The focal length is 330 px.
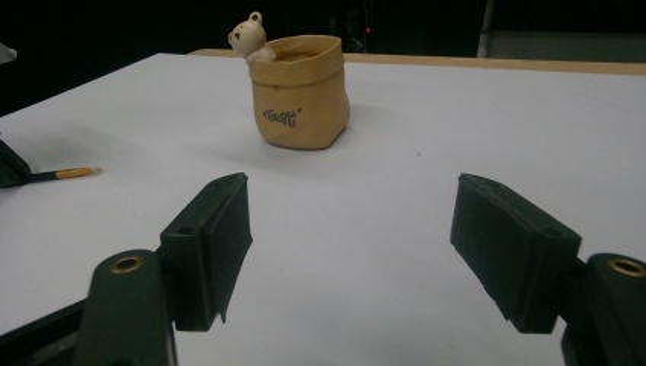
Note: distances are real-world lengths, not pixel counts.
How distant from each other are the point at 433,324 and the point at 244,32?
0.226 m

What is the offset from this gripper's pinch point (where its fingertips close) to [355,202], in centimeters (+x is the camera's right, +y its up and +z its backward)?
(1.4, -0.7, -11.2)

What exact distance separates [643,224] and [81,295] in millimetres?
317

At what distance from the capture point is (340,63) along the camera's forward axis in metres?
0.259

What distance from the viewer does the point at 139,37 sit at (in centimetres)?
102.0

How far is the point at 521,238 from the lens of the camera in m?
0.073

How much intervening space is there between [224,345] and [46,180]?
271 millimetres

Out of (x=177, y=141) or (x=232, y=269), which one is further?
(x=177, y=141)

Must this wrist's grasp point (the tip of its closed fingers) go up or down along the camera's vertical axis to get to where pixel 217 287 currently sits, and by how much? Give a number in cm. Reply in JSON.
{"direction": "down", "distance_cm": 1.7}

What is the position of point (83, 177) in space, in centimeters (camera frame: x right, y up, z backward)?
(-22.2, 0.5, -30.5)

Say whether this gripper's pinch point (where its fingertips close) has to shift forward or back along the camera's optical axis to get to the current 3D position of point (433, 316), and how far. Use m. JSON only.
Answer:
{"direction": "forward", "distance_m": 0.040}

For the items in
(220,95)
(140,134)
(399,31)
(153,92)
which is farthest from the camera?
(399,31)

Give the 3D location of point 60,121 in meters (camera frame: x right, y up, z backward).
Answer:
(-0.344, 0.081, -0.431)

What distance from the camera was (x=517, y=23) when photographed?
4.468 ft

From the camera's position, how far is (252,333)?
0.159 m

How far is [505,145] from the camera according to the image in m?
0.250

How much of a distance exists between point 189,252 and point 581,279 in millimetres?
80

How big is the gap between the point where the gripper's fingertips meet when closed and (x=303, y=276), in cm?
8.4

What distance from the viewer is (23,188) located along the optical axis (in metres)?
0.302

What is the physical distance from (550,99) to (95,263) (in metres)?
0.385

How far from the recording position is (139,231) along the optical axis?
23.3 centimetres

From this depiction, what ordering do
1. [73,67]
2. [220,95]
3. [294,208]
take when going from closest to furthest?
[294,208], [220,95], [73,67]

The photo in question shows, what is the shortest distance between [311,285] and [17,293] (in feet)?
0.600

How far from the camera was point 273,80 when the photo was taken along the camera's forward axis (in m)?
0.250

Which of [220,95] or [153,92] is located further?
[153,92]

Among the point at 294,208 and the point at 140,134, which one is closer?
the point at 294,208

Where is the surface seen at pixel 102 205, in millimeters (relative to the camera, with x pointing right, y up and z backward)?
(-177, -18, -265)
